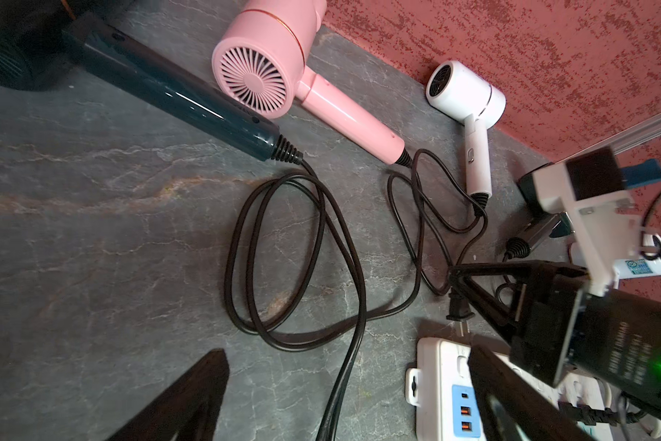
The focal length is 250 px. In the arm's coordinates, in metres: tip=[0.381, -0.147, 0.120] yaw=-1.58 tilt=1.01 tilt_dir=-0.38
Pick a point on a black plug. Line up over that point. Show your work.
Black plug: pixel (459, 307)
Where the gripper would land: (273, 352)
Gap right in the picture: about 0.188 m
Gap up in the picture: about 0.038 m
Picture right, in the arm's axes = (cos(yaw), sin(yaw)) = (cos(-1.58), sin(-1.58)) = (-0.009, -1.000)
Picture up, in the arm's axes = (-sin(yaw), cos(yaw)) = (1.000, -0.009)
Move = gap right * picture right + gap up * picture up = 0.188 * (-0.009, -1.000) + 0.038 * (1.000, -0.009) = (0.036, -0.188) m
New position = tip + move = (0.381, -0.147) + (0.036, -0.188) = (0.417, -0.335) m
Length of the move = sqrt(0.036^2 + (-0.188)^2) = 0.191 m
Lined up before moving (within 0.02 m)? 0.191 >= 0.02, so no
